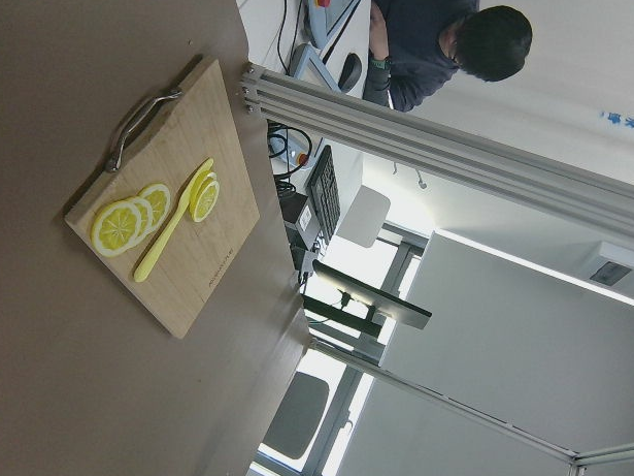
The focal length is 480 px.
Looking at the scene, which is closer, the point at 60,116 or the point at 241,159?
the point at 60,116

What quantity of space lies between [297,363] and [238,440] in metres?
0.39

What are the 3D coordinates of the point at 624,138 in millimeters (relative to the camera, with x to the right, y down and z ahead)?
(1523, -491, 2370)

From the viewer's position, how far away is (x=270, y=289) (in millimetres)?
1062

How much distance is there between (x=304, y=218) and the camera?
122.9 cm

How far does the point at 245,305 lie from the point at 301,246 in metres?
0.43

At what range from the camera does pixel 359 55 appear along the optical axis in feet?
4.47

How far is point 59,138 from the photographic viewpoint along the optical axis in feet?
1.31

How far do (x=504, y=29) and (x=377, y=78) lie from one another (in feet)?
1.24

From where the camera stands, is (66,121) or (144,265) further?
(144,265)

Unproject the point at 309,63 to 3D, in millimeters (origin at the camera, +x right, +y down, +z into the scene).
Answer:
(-15, -365, 1005)

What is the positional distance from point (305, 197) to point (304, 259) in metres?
0.26

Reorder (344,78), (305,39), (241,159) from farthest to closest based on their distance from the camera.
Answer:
(344,78), (305,39), (241,159)

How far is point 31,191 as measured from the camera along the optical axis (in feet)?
1.29

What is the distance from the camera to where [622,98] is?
2.28m

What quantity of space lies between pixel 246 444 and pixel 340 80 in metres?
1.05

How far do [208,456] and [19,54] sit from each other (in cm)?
97.5

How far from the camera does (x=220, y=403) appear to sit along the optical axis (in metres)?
1.03

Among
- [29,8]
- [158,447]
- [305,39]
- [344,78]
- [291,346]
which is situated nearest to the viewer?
[29,8]

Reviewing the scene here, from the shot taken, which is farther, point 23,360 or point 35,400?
point 35,400

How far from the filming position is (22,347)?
1.457 ft

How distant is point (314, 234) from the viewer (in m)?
1.38

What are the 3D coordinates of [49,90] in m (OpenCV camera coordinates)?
(-0.209, -0.115, 0.374)
